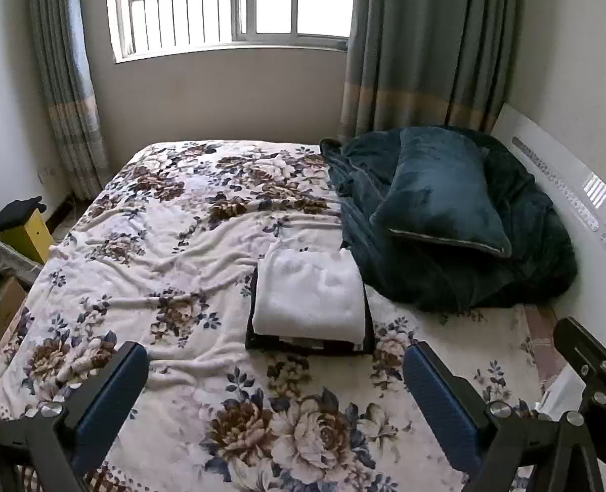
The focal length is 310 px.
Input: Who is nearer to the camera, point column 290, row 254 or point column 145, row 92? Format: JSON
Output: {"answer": "point column 290, row 254"}
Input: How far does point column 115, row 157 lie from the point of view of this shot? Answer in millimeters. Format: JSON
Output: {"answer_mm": 1839}
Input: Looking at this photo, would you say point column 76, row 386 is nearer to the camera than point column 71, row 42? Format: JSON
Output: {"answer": true}
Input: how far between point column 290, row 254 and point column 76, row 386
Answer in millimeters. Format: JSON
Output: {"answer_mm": 645}
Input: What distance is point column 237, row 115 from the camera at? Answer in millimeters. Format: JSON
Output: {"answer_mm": 1676}
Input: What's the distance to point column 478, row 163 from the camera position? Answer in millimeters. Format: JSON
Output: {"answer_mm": 1011}
